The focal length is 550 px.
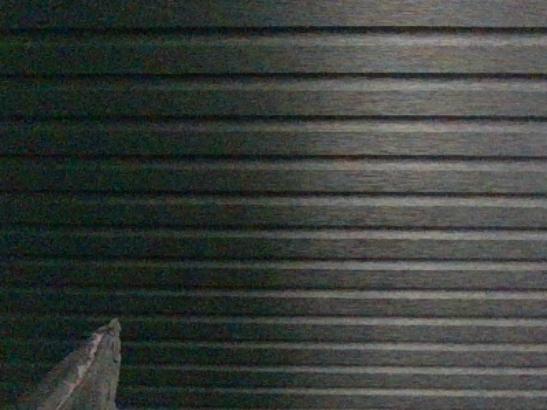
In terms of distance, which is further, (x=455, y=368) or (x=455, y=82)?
(x=455, y=368)

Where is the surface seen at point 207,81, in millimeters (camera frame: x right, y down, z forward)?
(-33, -63, 283)

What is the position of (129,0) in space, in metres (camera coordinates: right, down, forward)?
(-0.068, -0.097, 0.266)

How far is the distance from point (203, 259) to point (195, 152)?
0.072 m

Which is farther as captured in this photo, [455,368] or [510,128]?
[455,368]

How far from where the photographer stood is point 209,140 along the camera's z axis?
0.967ft

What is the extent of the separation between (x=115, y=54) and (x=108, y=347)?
0.216 metres

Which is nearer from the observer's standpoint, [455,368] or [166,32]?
[166,32]

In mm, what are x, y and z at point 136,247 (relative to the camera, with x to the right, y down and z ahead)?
(-82, 26, 332)

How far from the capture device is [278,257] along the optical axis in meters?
0.333

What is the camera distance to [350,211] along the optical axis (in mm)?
310

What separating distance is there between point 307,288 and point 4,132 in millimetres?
195

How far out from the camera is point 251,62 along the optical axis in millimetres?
275

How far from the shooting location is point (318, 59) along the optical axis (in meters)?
0.274

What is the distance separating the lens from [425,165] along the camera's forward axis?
294 mm

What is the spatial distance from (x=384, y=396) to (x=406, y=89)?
0.741 feet

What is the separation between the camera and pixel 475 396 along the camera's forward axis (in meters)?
0.384

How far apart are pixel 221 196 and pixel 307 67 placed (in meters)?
0.086

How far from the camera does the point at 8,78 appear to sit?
0.942 ft

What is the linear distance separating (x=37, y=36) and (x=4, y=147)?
2.55 inches

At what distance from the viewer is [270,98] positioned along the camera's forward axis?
0.921 ft
